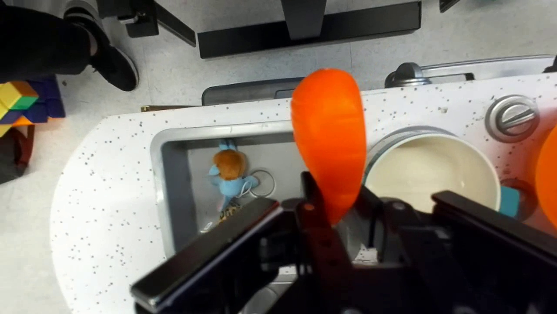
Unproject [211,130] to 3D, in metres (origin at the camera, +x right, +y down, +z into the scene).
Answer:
(-0.081, -0.033, 0.390)

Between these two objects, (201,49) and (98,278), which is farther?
(201,49)

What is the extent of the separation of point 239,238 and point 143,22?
0.643ft

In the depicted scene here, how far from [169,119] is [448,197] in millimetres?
343

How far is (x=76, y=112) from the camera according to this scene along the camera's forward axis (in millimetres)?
1020

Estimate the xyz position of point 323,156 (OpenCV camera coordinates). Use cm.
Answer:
(2.0, 0.0, 13.8)

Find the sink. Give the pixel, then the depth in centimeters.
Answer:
[278,157], 45.0 centimeters

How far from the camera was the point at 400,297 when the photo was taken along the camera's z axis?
0.081 metres

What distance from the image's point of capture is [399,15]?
0.869 metres

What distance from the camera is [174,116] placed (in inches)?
15.59

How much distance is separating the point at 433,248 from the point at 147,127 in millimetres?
379

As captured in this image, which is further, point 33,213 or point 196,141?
point 33,213

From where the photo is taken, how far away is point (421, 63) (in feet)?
2.947

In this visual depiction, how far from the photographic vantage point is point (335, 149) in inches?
5.34

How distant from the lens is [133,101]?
3.261ft

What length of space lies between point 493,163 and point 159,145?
1.321 feet

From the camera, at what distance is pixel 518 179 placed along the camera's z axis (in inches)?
14.59

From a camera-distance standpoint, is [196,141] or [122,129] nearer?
[122,129]
